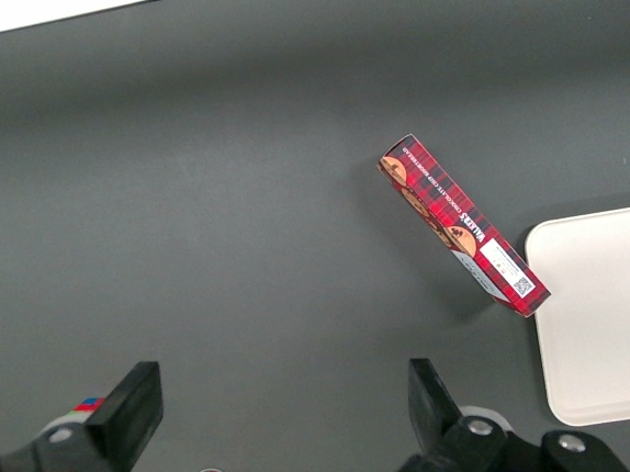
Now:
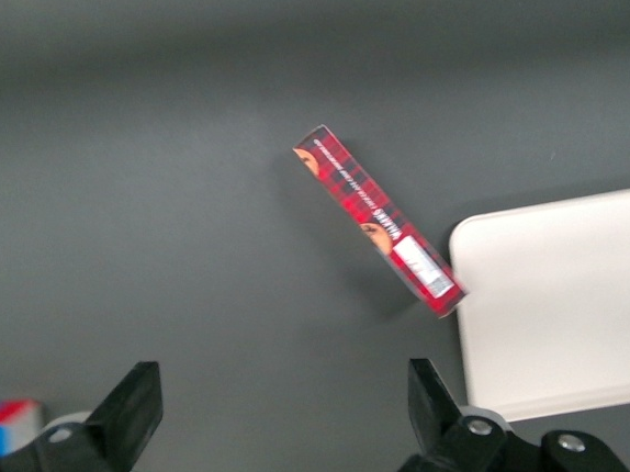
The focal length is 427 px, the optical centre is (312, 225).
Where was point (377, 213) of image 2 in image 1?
[463, 216]
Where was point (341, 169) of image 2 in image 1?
[428, 175]
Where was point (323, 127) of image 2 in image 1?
[410, 136]
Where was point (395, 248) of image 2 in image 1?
[481, 250]
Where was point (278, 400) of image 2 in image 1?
[357, 400]
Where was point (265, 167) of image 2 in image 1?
[345, 175]
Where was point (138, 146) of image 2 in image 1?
[226, 156]
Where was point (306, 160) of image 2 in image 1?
[396, 167]
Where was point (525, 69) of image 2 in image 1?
[597, 79]
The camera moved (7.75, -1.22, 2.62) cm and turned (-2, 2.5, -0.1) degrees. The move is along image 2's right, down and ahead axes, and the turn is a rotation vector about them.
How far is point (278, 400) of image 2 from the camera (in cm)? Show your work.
Same point in image 1: (357, 400)
Lens distortion: small
With the camera's turn undone = (357, 400) rotated by (2, -2.5, 0.1) degrees = (337, 382)
Disparity in x = 337 − 278 = 59 px
Pixels from centre = 337 − 312 = 25 px
Depth = (focal length × move right − pixels from centre × move ahead) / disparity = (427 × 7.75 − 25 × 2.62) / 59 = (3309.25 − 65.5) / 59 = 3243.75 / 59 = 55.0 cm
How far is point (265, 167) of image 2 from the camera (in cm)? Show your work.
Same point in image 1: (345, 175)
Lens distortion: small
With the camera's turn undone = (345, 175) rotated by (2, -2.5, 0.1) degrees = (327, 160)
Disparity in x = 327 − 265 = 62 px
Pixels from centre = 327 − 312 = 15 px
Depth = (focal length × move right − pixels from centre × move ahead) / disparity = (427 × 7.75 − 15 × 2.62) / 62 = (3309.25 − 39.3) / 62 = 3269.95 / 62 = 52.7 cm
